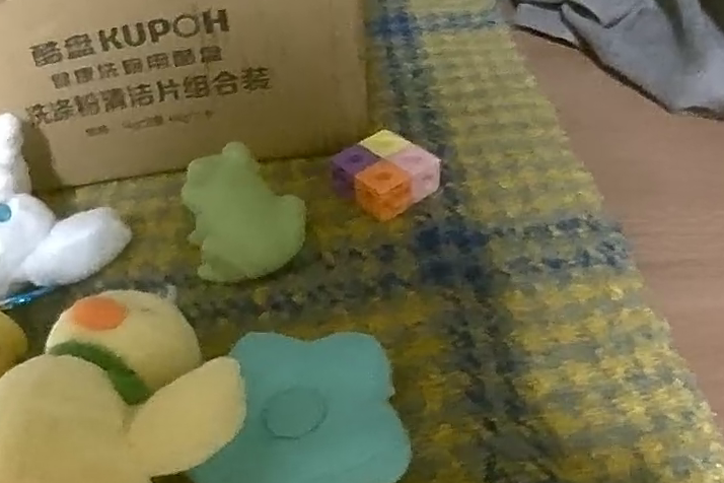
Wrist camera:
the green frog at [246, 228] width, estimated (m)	0.05
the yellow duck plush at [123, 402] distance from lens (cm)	18
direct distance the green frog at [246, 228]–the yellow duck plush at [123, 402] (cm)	11
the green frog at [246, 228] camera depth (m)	0.26
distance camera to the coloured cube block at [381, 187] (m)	0.28
